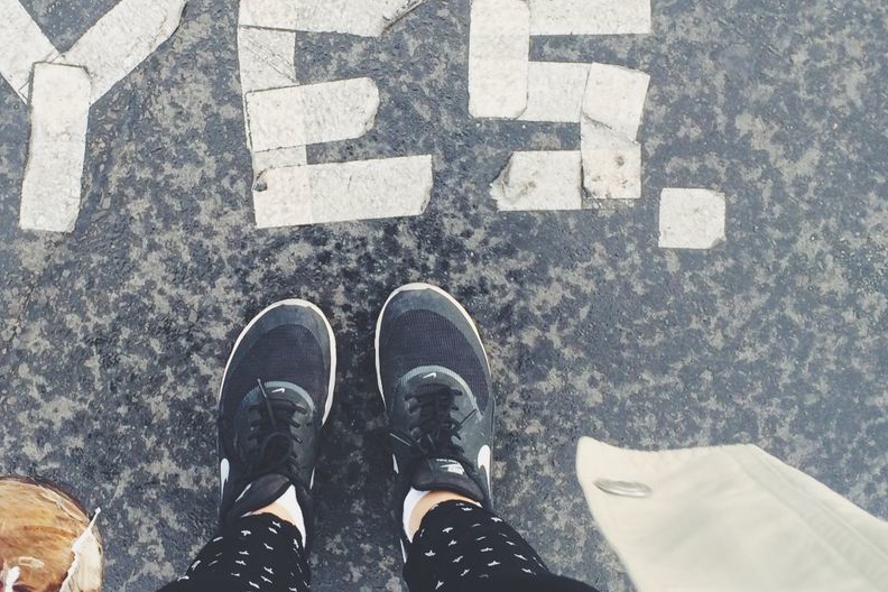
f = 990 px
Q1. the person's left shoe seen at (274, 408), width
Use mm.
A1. Somewhere near 94 mm.

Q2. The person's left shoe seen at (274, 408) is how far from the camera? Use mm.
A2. Approximately 860 mm.

